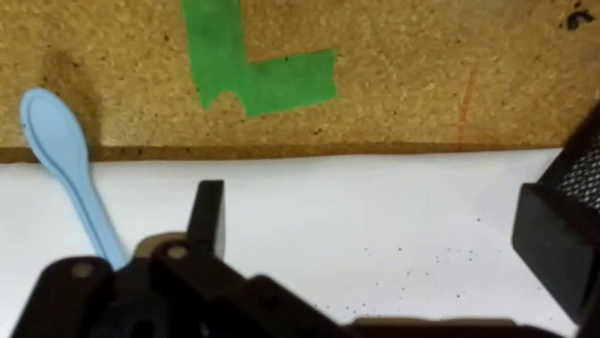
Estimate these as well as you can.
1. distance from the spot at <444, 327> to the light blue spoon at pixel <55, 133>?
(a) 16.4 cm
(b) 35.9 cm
(a) 16.4 cm
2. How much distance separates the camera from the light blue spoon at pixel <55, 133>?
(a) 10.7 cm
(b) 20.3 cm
(b) 20.3 cm
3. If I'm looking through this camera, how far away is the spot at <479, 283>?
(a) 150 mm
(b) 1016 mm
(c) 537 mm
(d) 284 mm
(d) 284 mm
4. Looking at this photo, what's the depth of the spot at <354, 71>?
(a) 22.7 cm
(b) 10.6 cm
(a) 22.7 cm
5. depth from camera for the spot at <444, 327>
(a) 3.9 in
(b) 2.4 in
(a) 3.9 in
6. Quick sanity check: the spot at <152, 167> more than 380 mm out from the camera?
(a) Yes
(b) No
(b) No
